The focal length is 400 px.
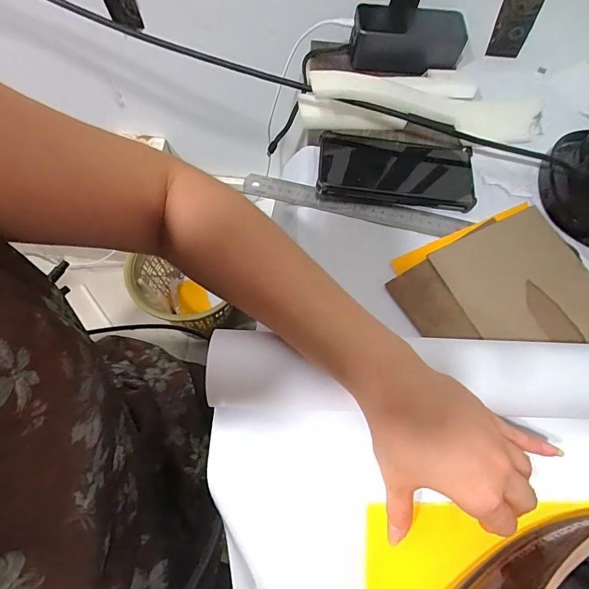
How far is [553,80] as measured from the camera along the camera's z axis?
515mm

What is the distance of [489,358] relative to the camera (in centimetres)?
31.4

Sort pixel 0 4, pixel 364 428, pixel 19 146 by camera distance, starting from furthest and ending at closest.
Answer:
pixel 0 4, pixel 364 428, pixel 19 146

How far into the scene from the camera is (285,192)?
423 millimetres

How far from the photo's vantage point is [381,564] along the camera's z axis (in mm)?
296

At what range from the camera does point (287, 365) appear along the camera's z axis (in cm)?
28.9

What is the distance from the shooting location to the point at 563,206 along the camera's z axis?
0.415 metres

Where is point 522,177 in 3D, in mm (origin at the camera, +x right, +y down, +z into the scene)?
(254, -130, 443)

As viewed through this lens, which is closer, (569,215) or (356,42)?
(569,215)

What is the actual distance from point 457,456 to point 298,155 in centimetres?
36.1

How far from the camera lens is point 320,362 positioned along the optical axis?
0.266 m

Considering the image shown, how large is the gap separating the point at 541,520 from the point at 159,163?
1.317 feet

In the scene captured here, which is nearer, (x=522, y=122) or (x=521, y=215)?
(x=521, y=215)

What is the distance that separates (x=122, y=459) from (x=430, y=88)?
0.483 m

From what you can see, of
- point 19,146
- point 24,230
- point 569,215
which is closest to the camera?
point 19,146

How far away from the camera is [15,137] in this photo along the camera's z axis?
23.2cm

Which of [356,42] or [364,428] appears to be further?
[356,42]

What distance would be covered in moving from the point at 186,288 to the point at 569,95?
0.898 meters

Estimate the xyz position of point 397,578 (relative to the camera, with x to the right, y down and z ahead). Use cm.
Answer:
(7.5, 20.8, 29.2)

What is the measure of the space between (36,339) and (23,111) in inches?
5.22

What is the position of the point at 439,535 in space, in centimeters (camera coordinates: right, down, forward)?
(10.9, 18.1, 30.1)

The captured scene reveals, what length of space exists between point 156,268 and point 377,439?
34.31 inches

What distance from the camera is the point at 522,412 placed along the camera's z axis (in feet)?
1.032
